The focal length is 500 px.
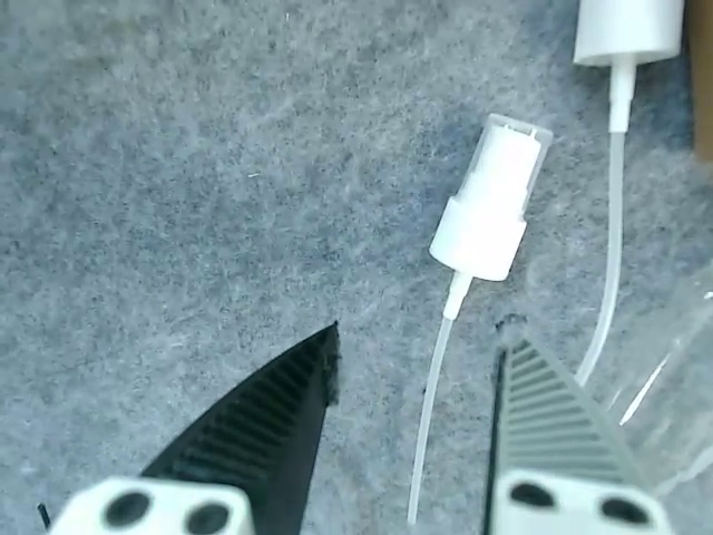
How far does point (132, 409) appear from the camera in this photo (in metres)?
0.19

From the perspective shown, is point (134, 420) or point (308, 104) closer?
point (308, 104)

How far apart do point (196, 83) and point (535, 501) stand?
0.438 feet

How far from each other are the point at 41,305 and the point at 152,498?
13.0 centimetres

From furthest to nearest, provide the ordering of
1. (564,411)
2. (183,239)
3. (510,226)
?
(183,239) → (510,226) → (564,411)

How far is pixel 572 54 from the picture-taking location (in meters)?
0.13

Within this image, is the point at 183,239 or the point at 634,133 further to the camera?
the point at 183,239

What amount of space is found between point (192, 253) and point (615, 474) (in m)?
0.13

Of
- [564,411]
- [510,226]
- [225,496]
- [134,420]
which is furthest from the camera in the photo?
[134,420]

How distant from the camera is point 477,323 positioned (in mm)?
161

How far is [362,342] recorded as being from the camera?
167 millimetres

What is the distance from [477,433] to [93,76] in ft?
0.54

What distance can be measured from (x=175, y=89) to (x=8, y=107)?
0.178 feet

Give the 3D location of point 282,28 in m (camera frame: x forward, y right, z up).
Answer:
(0.138, -0.020, 0.065)

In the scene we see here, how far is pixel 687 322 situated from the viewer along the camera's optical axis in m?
0.15

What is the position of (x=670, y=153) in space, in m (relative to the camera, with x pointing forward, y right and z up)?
(0.139, 0.086, 0.031)

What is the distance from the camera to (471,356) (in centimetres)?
16.5

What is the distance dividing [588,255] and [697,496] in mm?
99

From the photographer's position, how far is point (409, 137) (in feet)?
0.47

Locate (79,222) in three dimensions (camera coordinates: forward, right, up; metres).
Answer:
(0.164, -0.089, 0.014)

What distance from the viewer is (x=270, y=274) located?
0.16m

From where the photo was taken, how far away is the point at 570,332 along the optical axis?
0.16 metres
